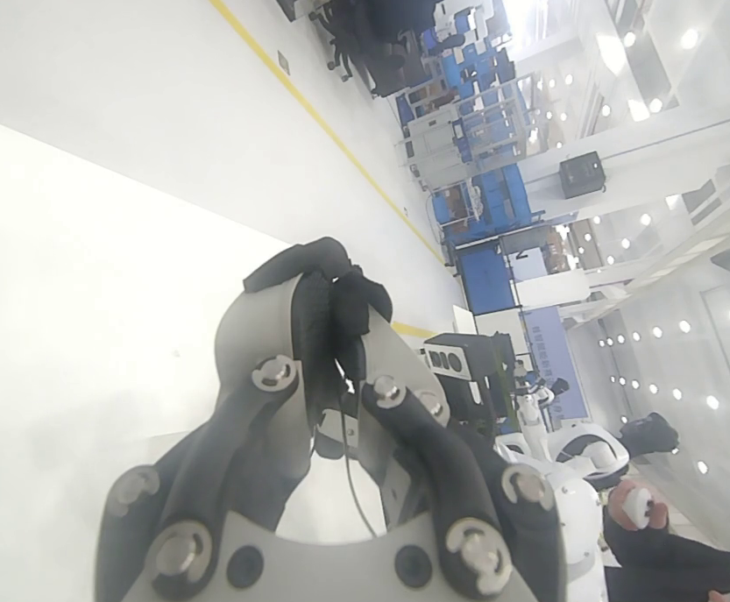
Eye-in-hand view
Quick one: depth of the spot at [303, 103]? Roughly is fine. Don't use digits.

nine feet

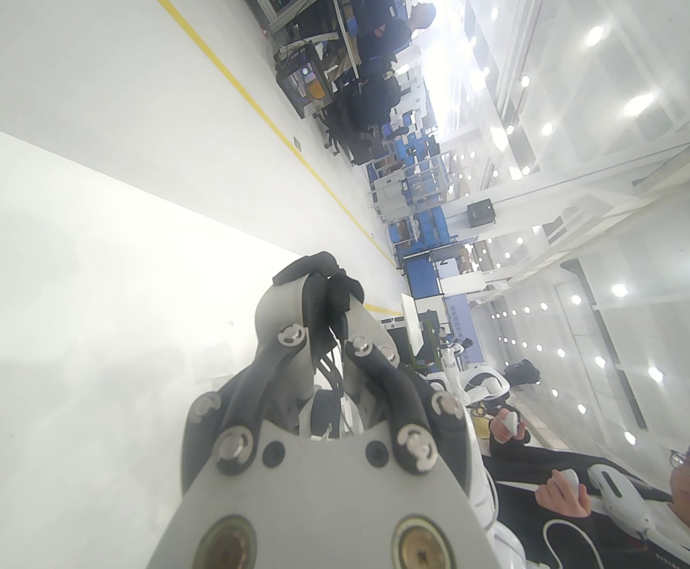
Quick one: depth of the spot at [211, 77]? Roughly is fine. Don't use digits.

five feet

